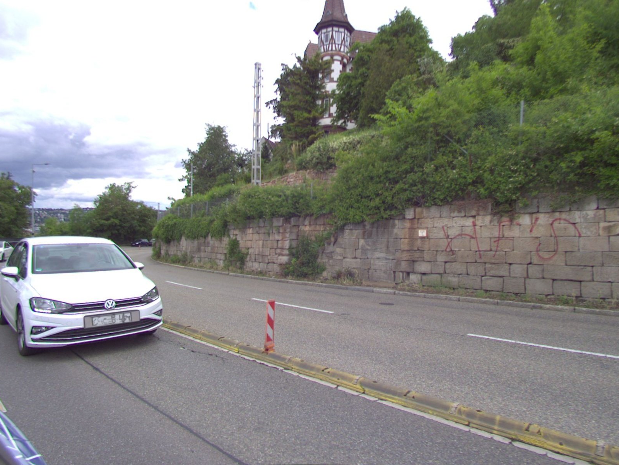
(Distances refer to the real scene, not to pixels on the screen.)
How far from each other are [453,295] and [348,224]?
163 inches

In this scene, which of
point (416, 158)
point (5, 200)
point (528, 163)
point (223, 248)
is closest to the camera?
point (528, 163)

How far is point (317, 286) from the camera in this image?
41.3ft

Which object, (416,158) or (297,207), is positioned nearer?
(416,158)

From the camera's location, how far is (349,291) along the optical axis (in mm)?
11498

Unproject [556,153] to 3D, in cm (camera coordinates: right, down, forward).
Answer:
(580, -179, 907)

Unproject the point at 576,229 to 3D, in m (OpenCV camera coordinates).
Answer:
(5.68, -0.06, 8.25)

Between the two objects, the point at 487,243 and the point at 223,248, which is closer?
the point at 487,243

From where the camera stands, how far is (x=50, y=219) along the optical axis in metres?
67.4

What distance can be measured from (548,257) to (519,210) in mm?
1170

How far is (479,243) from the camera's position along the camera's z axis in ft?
31.3

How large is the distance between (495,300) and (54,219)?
2928 inches

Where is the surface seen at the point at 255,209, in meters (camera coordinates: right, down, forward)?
(-2.30, -0.92, 16.35)

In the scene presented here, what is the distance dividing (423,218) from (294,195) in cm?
581

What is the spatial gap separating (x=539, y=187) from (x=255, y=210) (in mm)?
10623

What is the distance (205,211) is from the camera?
21.7m

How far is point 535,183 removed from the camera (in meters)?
8.79

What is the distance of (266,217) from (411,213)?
21.6 ft

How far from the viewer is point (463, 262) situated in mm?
9791

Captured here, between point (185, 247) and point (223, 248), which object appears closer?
point (223, 248)

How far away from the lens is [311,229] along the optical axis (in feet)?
47.3

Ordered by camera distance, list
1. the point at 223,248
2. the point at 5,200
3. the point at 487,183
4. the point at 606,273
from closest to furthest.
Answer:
the point at 606,273 → the point at 487,183 → the point at 223,248 → the point at 5,200

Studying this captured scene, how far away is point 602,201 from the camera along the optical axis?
799cm
